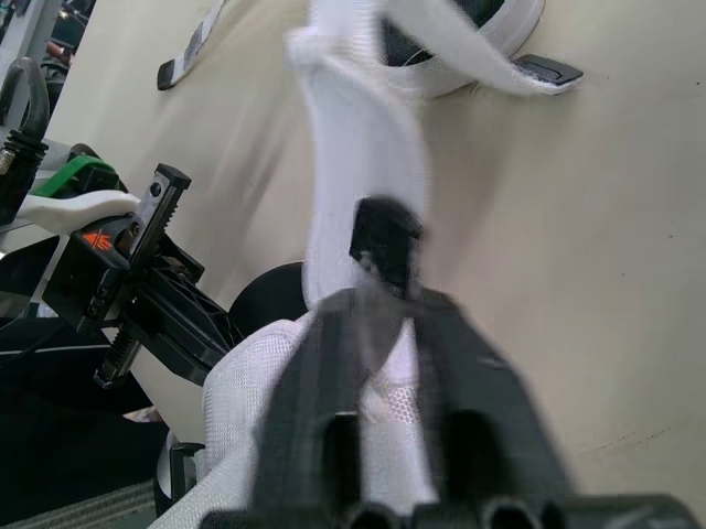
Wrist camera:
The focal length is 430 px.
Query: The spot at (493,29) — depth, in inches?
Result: Approximately 5.6 inches.
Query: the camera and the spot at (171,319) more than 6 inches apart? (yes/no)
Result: Yes.
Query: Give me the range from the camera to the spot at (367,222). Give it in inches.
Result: Approximately 3.8 inches.
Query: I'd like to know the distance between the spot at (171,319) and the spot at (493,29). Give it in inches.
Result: Approximately 6.7 inches.
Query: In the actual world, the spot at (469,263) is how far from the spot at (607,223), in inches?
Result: Approximately 1.8 inches.
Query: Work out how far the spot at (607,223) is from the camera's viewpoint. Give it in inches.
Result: Approximately 5.0 inches.
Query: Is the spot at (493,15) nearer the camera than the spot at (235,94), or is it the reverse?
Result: The spot at (493,15).
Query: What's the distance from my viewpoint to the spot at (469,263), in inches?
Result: Approximately 6.0 inches.
